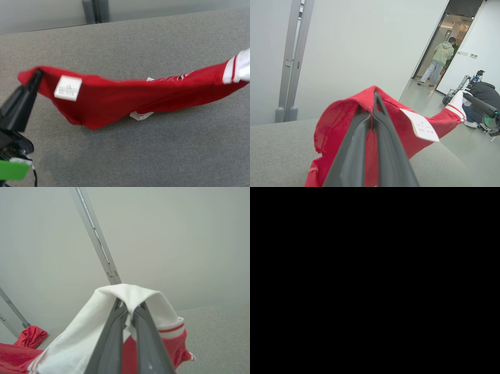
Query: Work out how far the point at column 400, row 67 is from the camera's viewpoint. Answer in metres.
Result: around 1.083 m
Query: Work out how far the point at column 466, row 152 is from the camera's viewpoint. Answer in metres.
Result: around 1.569 m
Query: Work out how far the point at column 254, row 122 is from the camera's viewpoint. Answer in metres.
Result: around 0.590 m
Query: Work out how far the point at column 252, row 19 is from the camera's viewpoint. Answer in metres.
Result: around 0.411 m
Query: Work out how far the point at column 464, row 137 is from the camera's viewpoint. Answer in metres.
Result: around 1.916 m
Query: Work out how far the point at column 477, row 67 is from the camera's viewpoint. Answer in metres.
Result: around 3.135 m
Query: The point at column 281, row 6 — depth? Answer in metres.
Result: around 0.445 m
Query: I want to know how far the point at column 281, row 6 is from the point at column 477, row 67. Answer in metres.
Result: around 3.937 m
